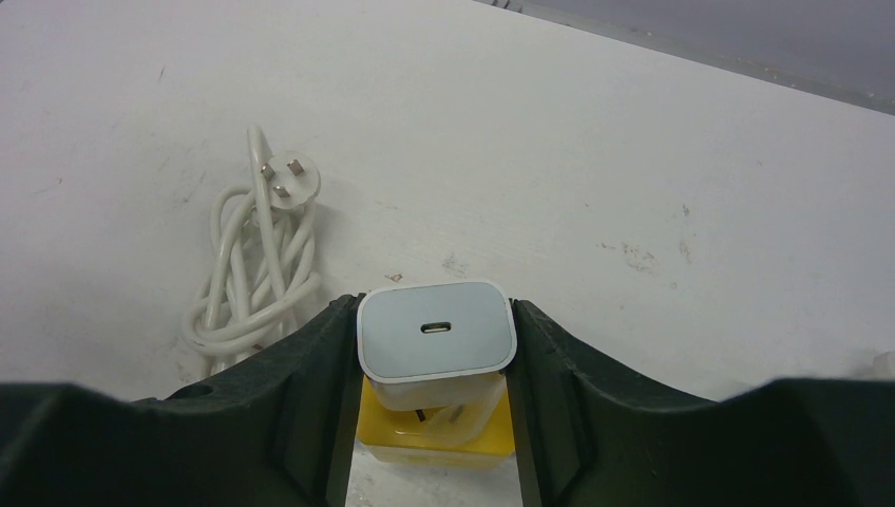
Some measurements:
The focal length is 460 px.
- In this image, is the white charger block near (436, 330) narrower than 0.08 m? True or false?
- true
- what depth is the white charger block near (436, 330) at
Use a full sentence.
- In this image, the depth of the white charger block near (436, 330) is roughly 12.4 cm.
